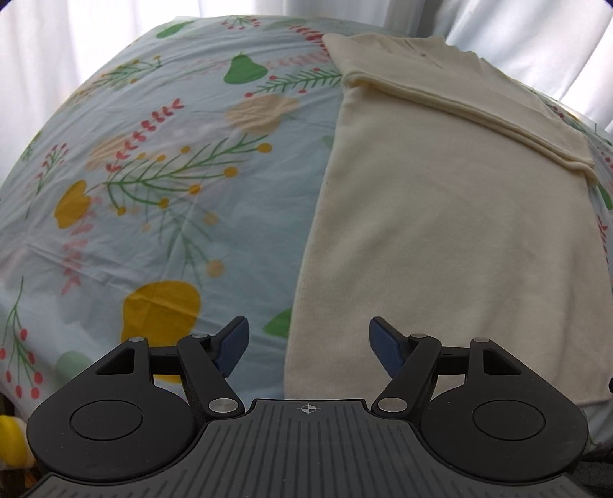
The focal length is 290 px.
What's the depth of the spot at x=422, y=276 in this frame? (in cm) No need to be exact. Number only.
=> 20
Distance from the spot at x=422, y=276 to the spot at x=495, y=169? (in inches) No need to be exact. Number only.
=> 7
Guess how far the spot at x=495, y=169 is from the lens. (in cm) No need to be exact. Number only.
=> 25
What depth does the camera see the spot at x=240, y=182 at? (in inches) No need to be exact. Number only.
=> 9
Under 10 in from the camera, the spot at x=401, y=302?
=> Yes.
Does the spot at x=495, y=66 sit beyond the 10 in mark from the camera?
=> Yes.
